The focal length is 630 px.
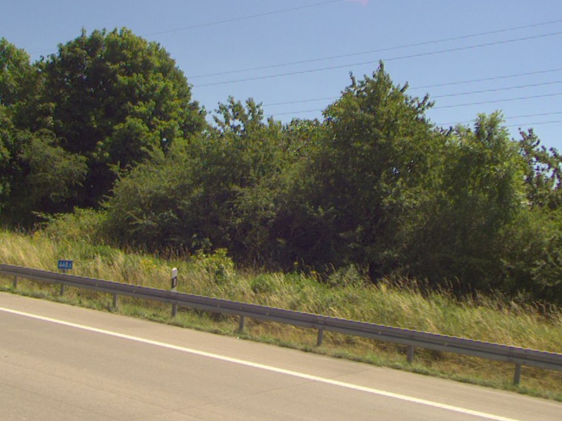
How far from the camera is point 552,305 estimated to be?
18.5 m

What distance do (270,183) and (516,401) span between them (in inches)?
593

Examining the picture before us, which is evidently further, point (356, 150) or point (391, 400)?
point (356, 150)

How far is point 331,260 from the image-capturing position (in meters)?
22.5

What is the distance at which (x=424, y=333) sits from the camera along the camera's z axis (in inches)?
596

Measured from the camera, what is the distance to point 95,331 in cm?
1159

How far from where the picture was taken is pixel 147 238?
26505mm

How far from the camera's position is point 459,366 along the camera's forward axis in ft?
47.1

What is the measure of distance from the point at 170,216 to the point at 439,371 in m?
15.3

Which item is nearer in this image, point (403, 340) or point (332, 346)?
point (403, 340)

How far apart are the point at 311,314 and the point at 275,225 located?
30.5 ft

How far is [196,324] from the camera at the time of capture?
16879 millimetres

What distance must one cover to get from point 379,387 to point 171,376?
345 cm

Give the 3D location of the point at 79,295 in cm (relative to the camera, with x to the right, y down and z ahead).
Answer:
(-663, 268, 1994)

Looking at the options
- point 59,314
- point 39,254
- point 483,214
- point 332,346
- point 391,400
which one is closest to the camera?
point 391,400

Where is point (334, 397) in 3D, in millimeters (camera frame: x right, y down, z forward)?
(702, 2396, 8252)

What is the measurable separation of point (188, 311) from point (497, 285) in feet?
32.3

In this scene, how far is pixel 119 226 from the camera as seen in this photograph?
28.0 metres

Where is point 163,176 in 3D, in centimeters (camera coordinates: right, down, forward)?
(-507, -138, 2661)

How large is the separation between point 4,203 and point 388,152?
26.5 meters

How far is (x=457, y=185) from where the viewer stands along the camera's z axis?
20238mm

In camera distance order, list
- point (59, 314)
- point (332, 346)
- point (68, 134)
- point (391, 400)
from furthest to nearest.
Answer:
point (68, 134), point (332, 346), point (59, 314), point (391, 400)
